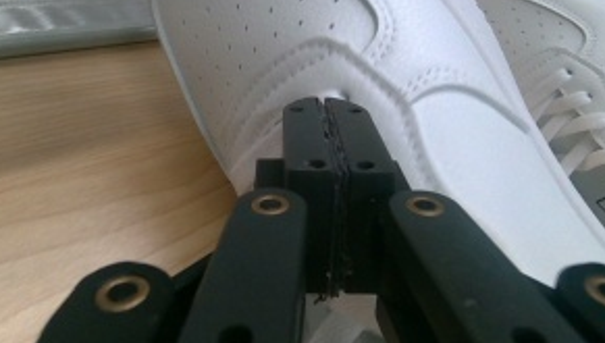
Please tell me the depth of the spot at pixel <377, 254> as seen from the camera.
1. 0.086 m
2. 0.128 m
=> 1.
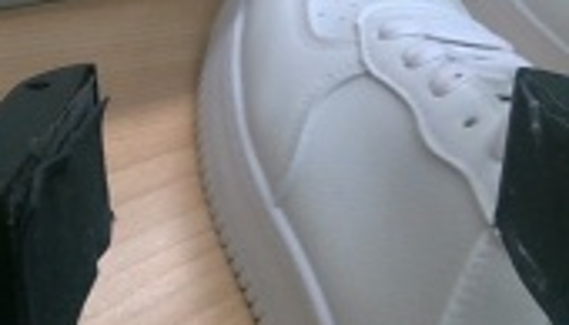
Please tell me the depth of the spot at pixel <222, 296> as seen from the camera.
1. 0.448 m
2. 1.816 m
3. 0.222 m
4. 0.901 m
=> 3.
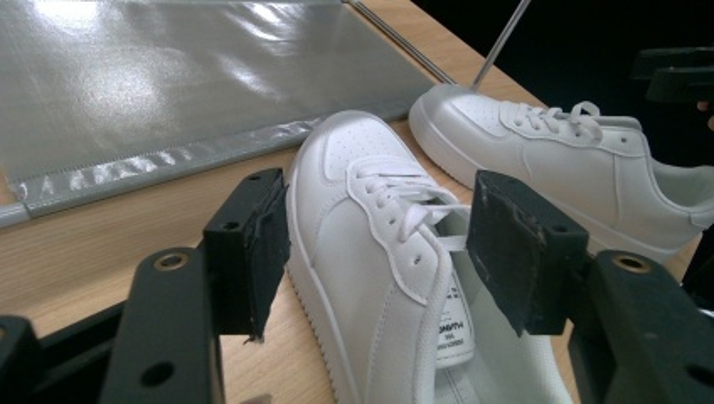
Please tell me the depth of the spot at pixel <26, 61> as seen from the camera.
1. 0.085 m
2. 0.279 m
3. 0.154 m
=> 2.
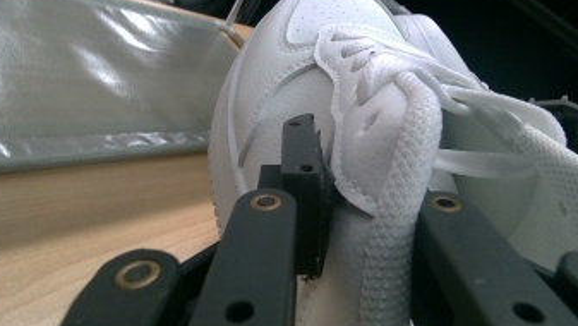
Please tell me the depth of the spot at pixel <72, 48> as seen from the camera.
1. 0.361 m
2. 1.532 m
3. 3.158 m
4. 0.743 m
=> 1.
